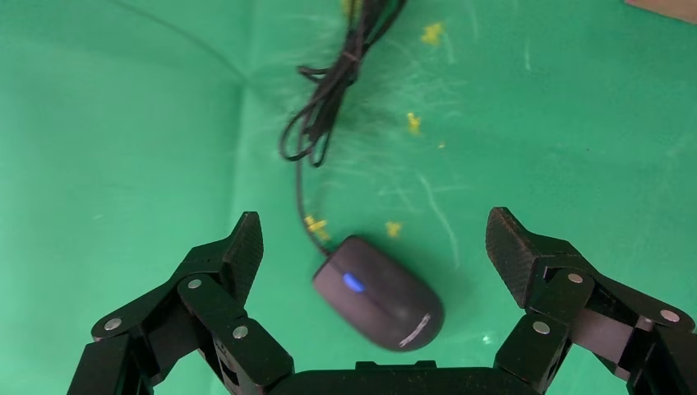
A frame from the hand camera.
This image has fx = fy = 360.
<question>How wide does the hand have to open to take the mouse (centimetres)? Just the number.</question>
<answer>5.7</answer>
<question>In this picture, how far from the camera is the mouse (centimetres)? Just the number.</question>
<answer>25.5</answer>
